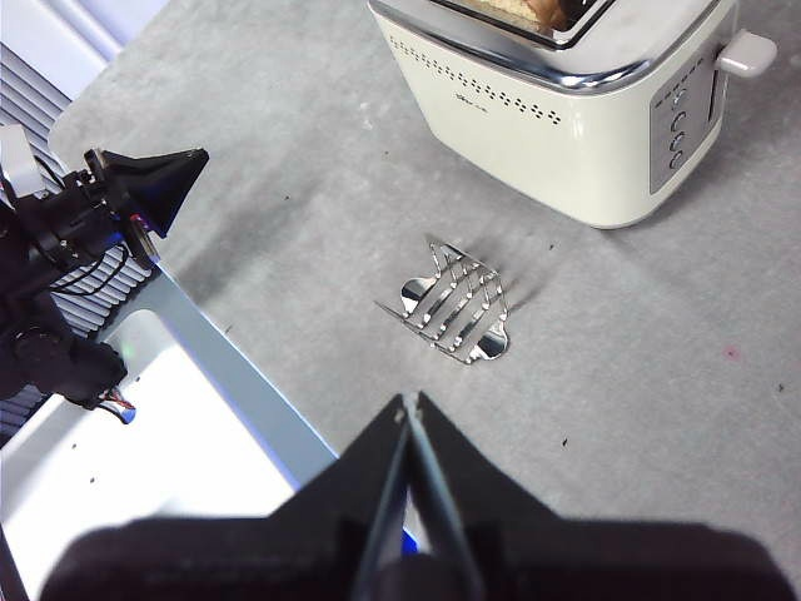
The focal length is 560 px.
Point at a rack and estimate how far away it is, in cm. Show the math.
Pixel: (457, 307)
Edges: (431, 342), (485, 266)
Apparent size = √((485 - 431)² + (342 - 266)²) = 93 px
Physical size ≈ 8.3 cm
Depth = focal length · physical size / apparent size = 560 · 8.3 / 93 = 50.0 cm
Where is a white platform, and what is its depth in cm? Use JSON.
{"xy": [122, 431], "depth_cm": 56.4}
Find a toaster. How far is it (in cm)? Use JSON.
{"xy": [563, 113], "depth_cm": 34.5}
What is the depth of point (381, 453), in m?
0.10
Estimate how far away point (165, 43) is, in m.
0.83
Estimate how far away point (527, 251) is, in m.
0.49
